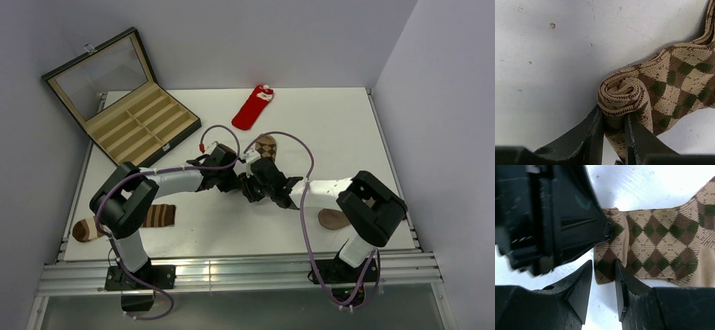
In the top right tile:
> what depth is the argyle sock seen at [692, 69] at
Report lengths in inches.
6
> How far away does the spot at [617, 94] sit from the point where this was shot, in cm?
14
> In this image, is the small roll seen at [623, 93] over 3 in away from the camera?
Yes.
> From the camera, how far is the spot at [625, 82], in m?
0.14
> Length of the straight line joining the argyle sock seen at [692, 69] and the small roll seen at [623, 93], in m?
0.06
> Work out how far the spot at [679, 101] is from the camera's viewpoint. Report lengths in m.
0.17
